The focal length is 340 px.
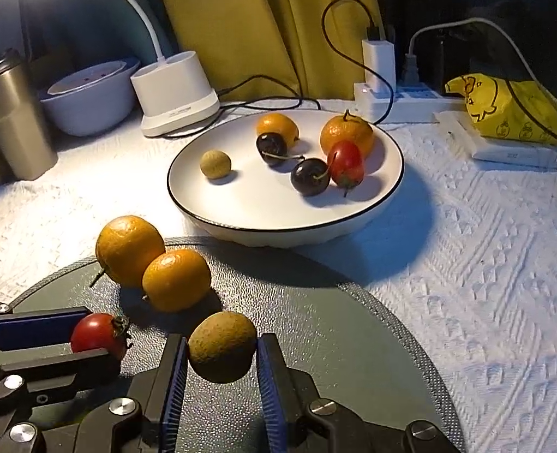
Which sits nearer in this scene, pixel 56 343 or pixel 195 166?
pixel 56 343

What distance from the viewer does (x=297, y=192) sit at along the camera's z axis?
9.78 inches

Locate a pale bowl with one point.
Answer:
(89,97)

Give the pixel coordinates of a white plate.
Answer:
(384, 193)

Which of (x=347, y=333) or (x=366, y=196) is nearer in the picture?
(x=347, y=333)

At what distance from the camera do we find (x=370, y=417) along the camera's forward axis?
0.126 metres

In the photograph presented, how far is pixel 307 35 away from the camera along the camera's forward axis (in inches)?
14.05

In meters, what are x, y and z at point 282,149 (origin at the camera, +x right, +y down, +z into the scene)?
(0.004, -0.061, 0.264)

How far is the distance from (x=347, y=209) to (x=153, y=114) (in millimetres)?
301

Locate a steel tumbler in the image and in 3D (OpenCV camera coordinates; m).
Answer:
(10, 114), at (-0.298, -0.140, 0.280)

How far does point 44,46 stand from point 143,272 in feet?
1.659

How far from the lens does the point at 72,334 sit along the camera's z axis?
5.05 inches

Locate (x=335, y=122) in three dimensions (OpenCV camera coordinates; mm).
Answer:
(47, -83, 258)

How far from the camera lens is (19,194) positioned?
316 mm

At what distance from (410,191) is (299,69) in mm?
243

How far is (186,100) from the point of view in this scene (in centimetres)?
39.8

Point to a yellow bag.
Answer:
(509, 111)

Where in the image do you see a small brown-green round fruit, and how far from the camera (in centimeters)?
[221, 346], 10.8 centimeters

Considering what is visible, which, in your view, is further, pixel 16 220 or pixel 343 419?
pixel 16 220

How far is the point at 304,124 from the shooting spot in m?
0.308

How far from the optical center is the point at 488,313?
0.159 meters

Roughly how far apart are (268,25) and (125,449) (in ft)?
1.351
